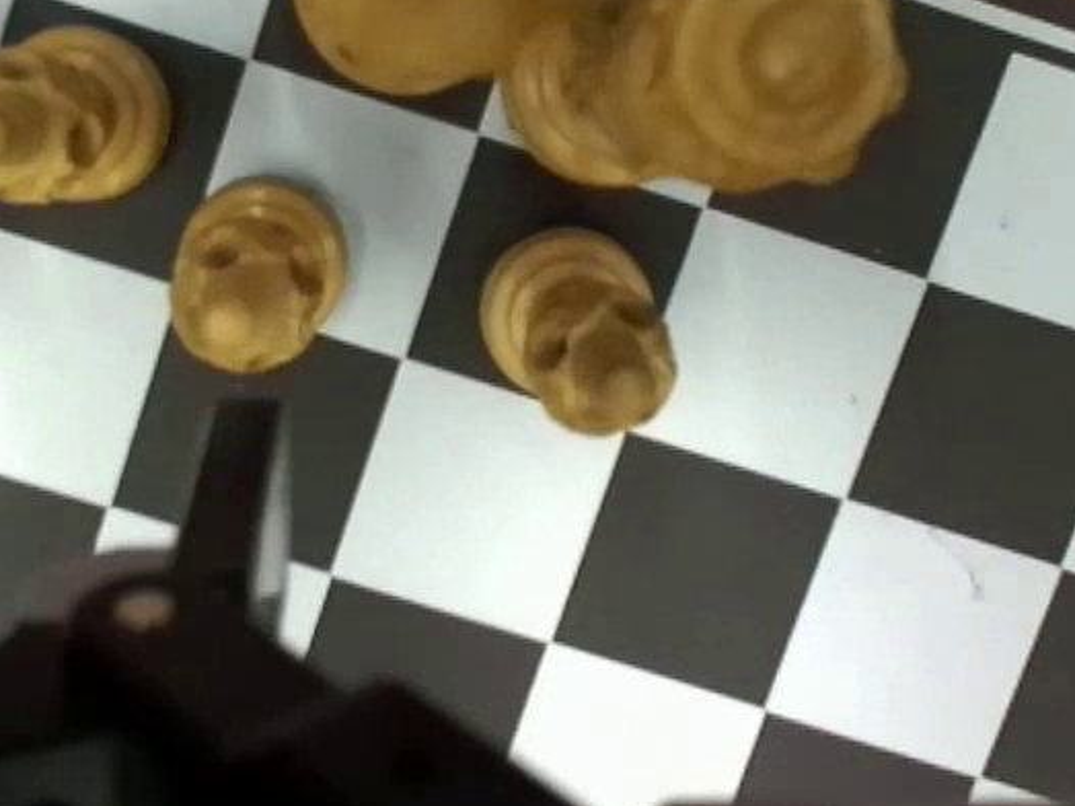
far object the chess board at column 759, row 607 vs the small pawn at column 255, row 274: The chess board.
